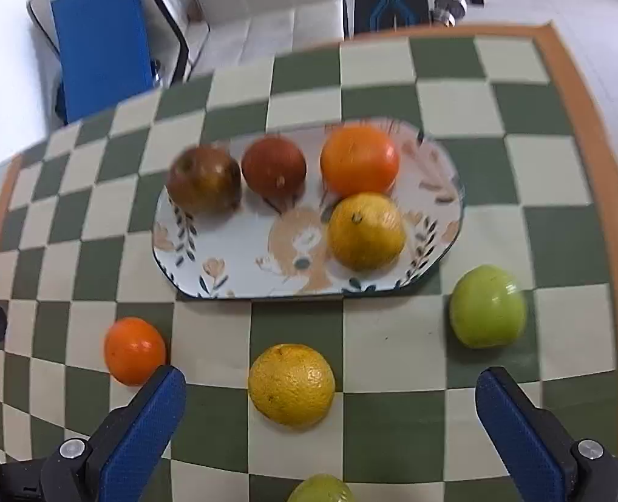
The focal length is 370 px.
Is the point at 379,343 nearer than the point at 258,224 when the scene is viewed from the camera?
Yes

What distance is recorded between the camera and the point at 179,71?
0.939 m

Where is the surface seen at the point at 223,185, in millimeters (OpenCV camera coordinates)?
(-71, -54, 303)

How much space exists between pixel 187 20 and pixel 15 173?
155.9 centimetres

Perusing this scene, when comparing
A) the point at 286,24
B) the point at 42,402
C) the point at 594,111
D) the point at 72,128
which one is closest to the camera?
the point at 594,111

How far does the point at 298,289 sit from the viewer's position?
283 mm

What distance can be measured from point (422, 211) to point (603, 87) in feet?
4.685

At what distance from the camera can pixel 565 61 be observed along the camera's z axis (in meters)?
0.317

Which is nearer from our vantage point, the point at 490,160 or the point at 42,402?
the point at 490,160

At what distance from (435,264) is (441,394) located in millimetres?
103

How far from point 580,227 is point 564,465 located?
0.933 ft

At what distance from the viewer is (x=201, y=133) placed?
1.295ft

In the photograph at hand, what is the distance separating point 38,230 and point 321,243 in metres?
0.411

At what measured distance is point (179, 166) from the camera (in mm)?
303

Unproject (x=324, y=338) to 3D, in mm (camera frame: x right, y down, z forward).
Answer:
(12, 69, 291)

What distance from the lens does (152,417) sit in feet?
0.285

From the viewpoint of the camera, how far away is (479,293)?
23.3cm

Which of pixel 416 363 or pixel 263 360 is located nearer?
pixel 263 360

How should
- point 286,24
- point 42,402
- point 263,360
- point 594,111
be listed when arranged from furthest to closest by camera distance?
point 286,24, point 42,402, point 594,111, point 263,360

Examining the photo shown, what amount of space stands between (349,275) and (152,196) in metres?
0.238

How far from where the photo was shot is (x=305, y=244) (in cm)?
31.2

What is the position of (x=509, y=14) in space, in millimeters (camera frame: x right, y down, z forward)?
(864, -1062, 1237)

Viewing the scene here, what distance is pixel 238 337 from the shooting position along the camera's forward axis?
309mm
